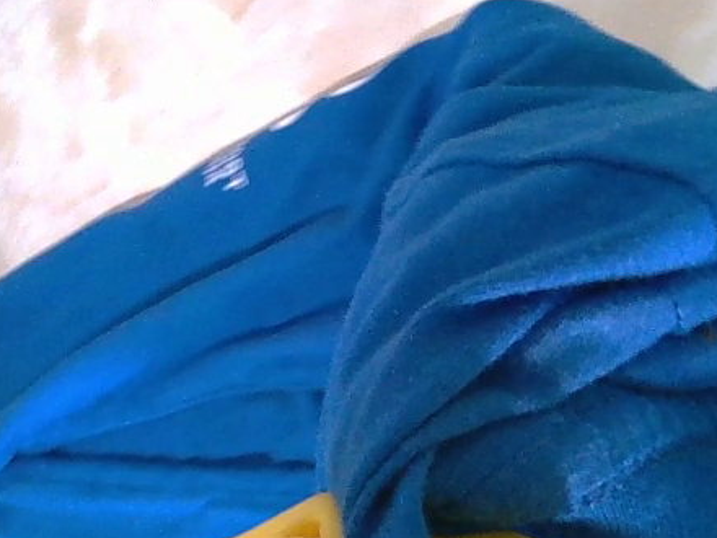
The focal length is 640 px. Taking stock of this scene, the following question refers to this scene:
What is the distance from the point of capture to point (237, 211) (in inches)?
10.50

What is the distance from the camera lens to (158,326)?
0.280 m

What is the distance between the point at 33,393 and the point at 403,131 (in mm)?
235

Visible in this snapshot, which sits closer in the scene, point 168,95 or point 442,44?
point 442,44

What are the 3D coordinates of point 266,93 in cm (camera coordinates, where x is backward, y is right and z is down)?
(-27.5, -3.9, -7.4)

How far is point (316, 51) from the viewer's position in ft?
0.857

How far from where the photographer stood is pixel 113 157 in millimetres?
329

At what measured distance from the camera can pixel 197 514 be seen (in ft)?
0.911

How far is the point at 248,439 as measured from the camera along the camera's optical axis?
0.266 metres

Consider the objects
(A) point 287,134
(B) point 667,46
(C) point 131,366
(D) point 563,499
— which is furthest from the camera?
(C) point 131,366

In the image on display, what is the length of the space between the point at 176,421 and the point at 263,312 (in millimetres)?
76

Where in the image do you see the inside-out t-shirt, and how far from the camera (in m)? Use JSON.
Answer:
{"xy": [566, 315], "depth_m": 0.083}

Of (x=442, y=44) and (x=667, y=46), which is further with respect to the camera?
(x=442, y=44)

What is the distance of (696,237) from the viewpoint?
0.082 metres

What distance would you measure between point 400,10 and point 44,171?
0.231m

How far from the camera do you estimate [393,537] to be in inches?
2.77

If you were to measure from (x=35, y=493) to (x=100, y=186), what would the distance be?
167 millimetres

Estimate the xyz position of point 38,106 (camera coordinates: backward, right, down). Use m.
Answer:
(-0.366, -0.183, -0.093)
